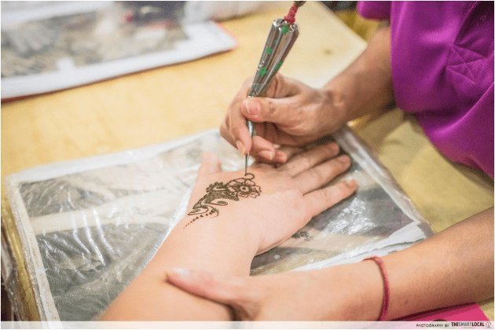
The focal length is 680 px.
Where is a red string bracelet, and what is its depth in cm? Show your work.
Position in the image: (385, 286)
Opposite edges: (379, 257), (384, 319)
Size in the image = sqrt((384 - 379)**2 + (319 - 257)**2) = 62 px
Actual size ~ 5.5 cm
Depth = focal length * actual size / size in the image = 680 * 5.5 / 62 = 60.3 cm
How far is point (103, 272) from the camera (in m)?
0.667
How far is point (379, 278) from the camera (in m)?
0.606
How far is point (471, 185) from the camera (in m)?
0.779
